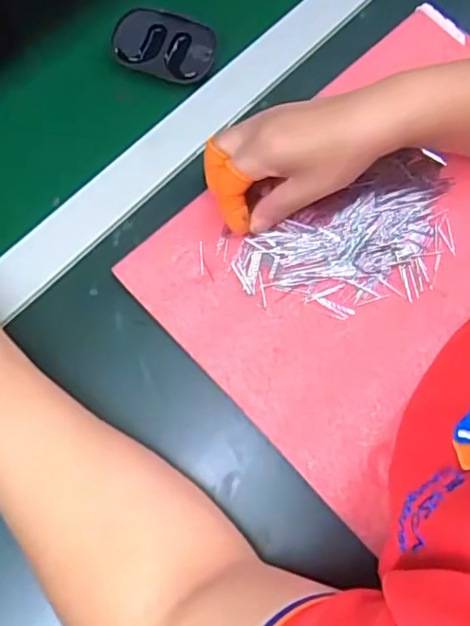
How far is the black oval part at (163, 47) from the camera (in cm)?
51.7
